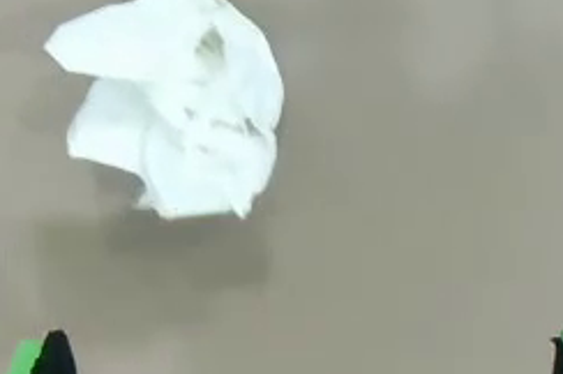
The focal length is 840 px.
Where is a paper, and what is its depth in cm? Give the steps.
Position in the image: (183, 100)
Edges: (120, 5), (227, 211)
Size in pixels = sqrt((227 - 120)**2 + (211 - 5)**2) = 232 px
True size ~ 5.3 cm
Distance from the camera = focal length * true size / size in pixels = 840 * 5.3 / 232 = 19.2 cm
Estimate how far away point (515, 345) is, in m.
0.21
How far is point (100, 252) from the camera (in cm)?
21.2
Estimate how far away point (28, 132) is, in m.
0.21
